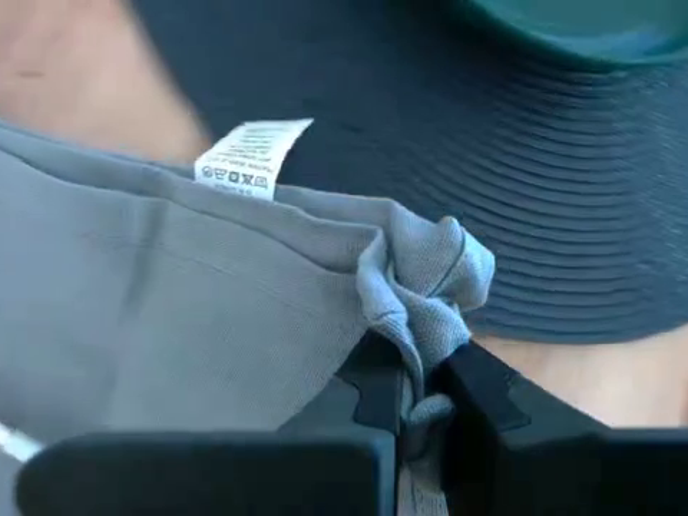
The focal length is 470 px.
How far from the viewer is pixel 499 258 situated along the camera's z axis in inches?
6.67

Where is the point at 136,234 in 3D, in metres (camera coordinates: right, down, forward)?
(-0.060, -0.007, 0.139)

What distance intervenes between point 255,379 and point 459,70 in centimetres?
13.0

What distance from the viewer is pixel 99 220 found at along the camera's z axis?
0.138m

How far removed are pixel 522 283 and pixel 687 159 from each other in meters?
0.103

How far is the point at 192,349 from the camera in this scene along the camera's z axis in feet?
0.459

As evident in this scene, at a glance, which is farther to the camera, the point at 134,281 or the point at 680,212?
the point at 680,212

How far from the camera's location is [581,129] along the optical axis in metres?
0.182

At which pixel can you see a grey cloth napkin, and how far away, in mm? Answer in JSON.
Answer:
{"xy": [128, 287], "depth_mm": 139}

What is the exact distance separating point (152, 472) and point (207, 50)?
0.478 feet

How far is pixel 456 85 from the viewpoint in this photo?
0.170 metres

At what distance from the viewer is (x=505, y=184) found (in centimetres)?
17.3

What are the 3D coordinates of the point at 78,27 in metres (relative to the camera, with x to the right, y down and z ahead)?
(-0.080, -0.069, 0.145)

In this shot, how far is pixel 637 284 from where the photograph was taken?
185 mm

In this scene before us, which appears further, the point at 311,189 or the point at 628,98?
the point at 628,98

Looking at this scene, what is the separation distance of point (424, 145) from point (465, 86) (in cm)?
2.9

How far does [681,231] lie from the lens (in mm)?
192
